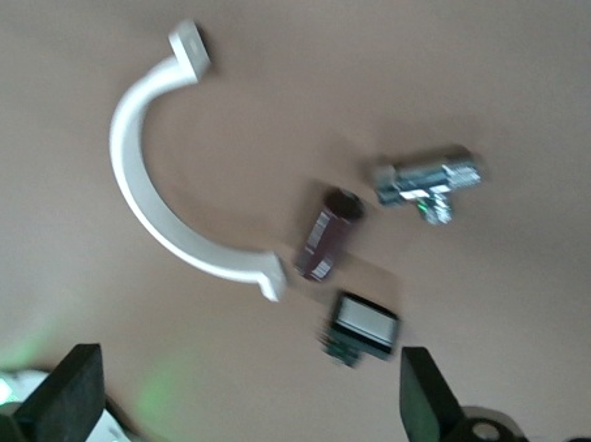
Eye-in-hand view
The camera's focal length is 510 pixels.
To aim at the white C-shaped clamp seen at (x=141, y=193), where should the TCP go, across and up or down?
Left 9.3 cm, then up 3.6 cm.
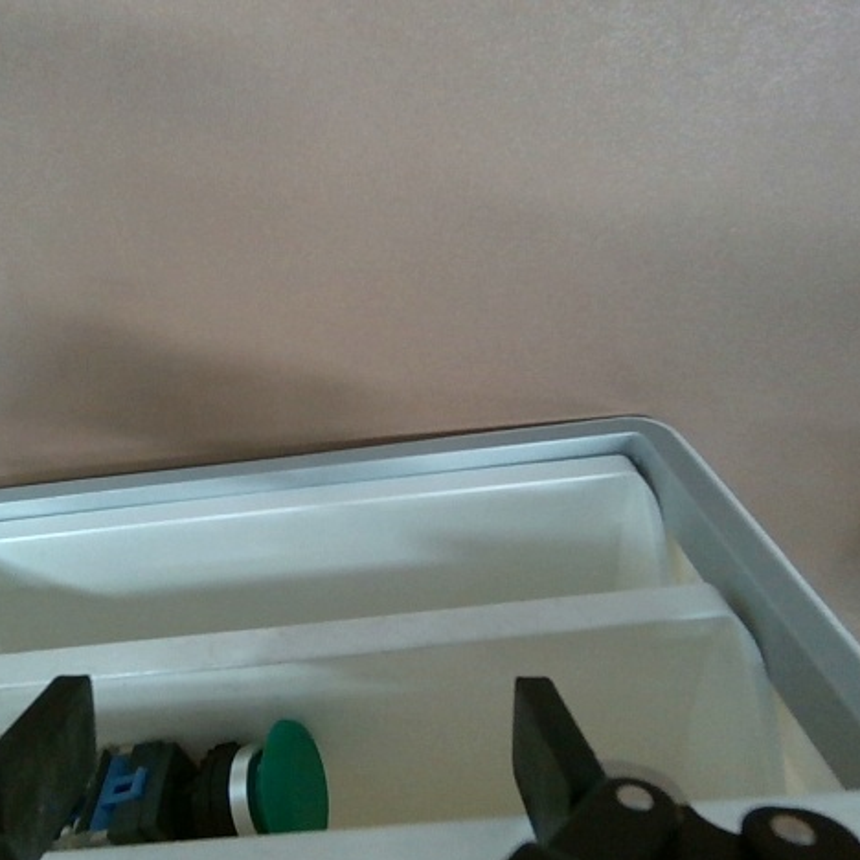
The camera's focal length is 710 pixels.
To aim at the green-capped button seen at (x=223, y=785), where should the TCP go, across and up or down?
Left 2.5 cm, then down 3.5 cm.
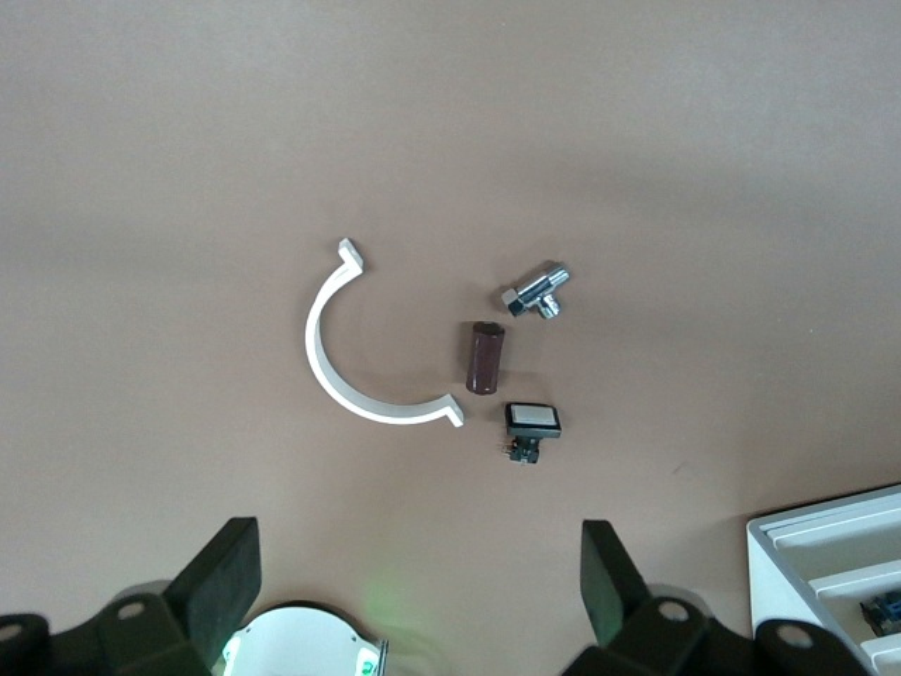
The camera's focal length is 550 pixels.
To aim at the white curved bracket seen at (x=316, y=349), where should the TCP go, across and up or down?
Left 11.3 cm, then up 2.9 cm.
